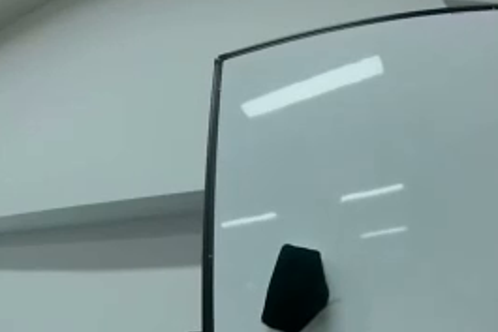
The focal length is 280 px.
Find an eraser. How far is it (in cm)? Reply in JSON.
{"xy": [295, 287], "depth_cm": 36.5}
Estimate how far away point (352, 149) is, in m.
0.440
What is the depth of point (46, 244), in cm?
80.7
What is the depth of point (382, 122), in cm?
44.3
